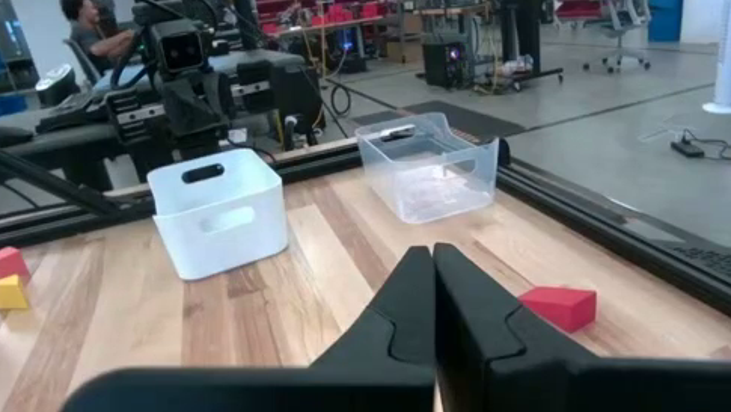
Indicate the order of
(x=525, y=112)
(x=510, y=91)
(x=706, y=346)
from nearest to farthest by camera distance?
(x=706, y=346) < (x=525, y=112) < (x=510, y=91)

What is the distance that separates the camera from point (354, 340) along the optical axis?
6.5 centimetres

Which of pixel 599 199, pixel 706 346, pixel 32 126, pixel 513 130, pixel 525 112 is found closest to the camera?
pixel 706 346

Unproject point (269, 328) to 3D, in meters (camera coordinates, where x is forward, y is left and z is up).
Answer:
(0.437, 0.085, -0.107)

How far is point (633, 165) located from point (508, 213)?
255.7 cm

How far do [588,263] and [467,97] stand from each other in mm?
4335

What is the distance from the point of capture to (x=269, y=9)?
4.582m

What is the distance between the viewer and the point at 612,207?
2.311 m

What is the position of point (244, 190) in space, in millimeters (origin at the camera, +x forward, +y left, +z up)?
(688, 169, 22)

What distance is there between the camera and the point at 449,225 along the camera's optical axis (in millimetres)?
565

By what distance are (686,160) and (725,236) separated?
882 millimetres

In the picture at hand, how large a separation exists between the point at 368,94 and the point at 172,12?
4.456 m

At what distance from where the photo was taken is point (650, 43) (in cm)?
544.6

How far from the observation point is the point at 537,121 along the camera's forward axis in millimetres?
3594

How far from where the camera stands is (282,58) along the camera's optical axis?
46.21 inches

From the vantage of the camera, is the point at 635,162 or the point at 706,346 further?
the point at 635,162

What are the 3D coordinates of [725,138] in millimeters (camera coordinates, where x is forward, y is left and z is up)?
(2876, -2207, 415)

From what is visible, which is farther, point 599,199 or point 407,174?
point 599,199

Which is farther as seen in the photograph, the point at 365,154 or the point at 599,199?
the point at 599,199

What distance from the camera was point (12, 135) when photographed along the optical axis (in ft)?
3.438

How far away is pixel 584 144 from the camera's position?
3116 millimetres

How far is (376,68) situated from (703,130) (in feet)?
10.568
